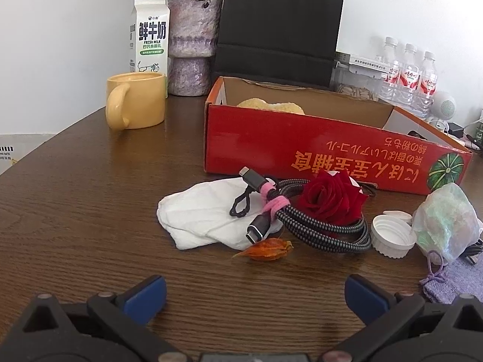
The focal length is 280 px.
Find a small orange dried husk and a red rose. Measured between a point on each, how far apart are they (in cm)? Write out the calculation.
Small orange dried husk: pixel (267, 249), depth: about 18.4 cm
Red rose: pixel (333, 198), depth: about 20.3 cm
Difference in the image plane: about 6.1 cm
Depth difference = 20.3 - 18.4 = 1.9 cm
Total distance = sqrt(difference in the image plane^2 + depth difference^2) = sqrt(6.1^2 + 1.9^2) = 6.4 cm
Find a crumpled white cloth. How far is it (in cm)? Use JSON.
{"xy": [205, 216], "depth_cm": 20.4}
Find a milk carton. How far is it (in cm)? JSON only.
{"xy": [150, 34], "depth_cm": 46.5}
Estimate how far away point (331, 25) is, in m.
0.490
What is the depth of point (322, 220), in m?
0.205
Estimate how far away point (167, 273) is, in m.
0.171
